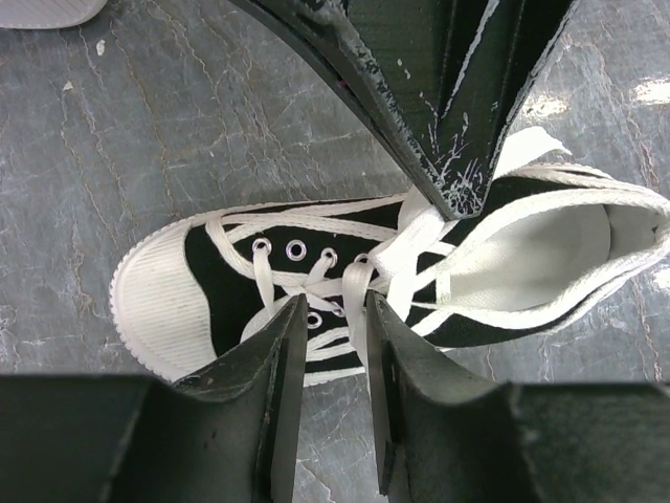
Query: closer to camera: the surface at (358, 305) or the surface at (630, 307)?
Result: the surface at (358, 305)
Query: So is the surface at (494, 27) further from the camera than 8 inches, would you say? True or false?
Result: false
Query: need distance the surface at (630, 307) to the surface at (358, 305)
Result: 6.8 inches
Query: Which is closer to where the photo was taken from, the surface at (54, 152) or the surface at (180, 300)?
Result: the surface at (180, 300)
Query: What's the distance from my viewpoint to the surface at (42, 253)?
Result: 8.8 inches
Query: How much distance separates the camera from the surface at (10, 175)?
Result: 8.7 inches
